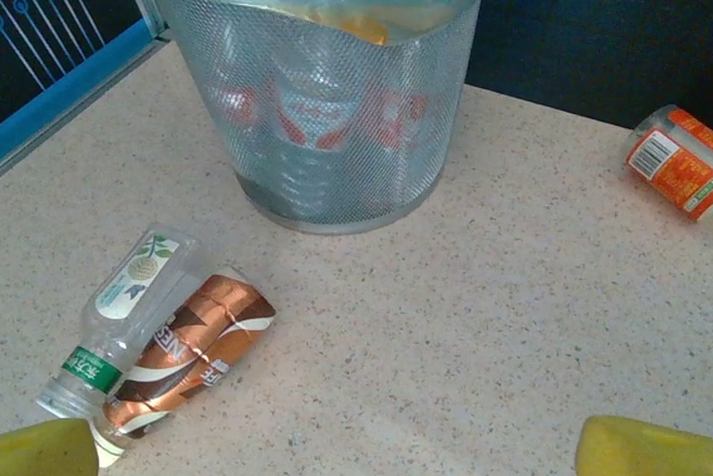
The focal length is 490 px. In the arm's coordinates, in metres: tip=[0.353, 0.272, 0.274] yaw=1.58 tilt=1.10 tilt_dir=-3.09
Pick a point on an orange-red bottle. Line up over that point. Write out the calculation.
Orange-red bottle: at (677, 161)
Where the gripper would land: below the picture
Offset right in the picture ≈ 0.259 m
Offset up in the picture ≈ 0.268 m
Picture right, in the arm's axes = (cos(yaw), sin(yaw)) = (cos(1.58), sin(1.58)) = (-0.009, 1.000)
Picture up, in the arm's axes = (-sin(yaw), cos(yaw)) = (-1.000, -0.009)
Move = offset right × picture right + offset up × picture up = 0.259 × (-0.009, 1.000) + 0.268 × (-1.000, -0.009) = (-0.270, 0.257) m
Goal = tip + move = (0.353, 0.272) + (-0.270, 0.257) = (0.083, 0.529) m
Length of the move = √((-0.270)² + 0.257²) = 0.373 m
Lined up before moving (within 0.02 m)? 0.373 ≥ 0.02, so no
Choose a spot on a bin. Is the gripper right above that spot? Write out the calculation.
Bin: at (325, 117)
Where the gripper would land: below the picture
Offset right in the picture ≈ -0.015 m
Offset up in the picture ≈ 0.253 m
Picture right, in the arm's axes = (cos(yaw), sin(yaw)) = (cos(1.58), sin(1.58)) = (-0.009, 1.000)
Picture up, in the arm's axes = (-sin(yaw), cos(yaw)) = (-1.000, -0.009)
Move = offset right × picture right + offset up × picture up = -0.015 × (-0.009, 1.000) + 0.253 × (-1.000, -0.009) = (-0.253, -0.017) m
Goal = tip + move = (0.353, 0.272) + (-0.253, -0.017) = (0.100, 0.255) m
Length of the move = √((-0.253)² + (-0.017)²) = 0.254 m
Lined up (within 0.02 m)? 0.254 ≥ 0.02, so no
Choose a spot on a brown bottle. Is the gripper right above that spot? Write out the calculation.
Brown bottle: at (193, 349)
Where the gripper would land: below the picture
Offset right in the picture ≈ -0.117 m
Offset up in the picture ≈ 0.127 m
Picture right, in the arm's axes = (cos(yaw), sin(yaw)) = (cos(1.58), sin(1.58)) = (-0.009, 1.000)
Picture up, in the arm's axes = (-sin(yaw), cos(yaw)) = (-1.000, -0.009)
Move = offset right × picture right + offset up × picture up = -0.117 × (-0.009, 1.000) + 0.127 × (-1.000, -0.009) = (-0.126, -0.118) m
Goal = tip + move = (0.353, 0.272) + (-0.126, -0.118) = (0.227, 0.154) m
Length of the move = √((-0.126)² + (-0.118)²) = 0.173 m
Lined up (within 0.02 m)? 0.173 ≥ 0.02, so no
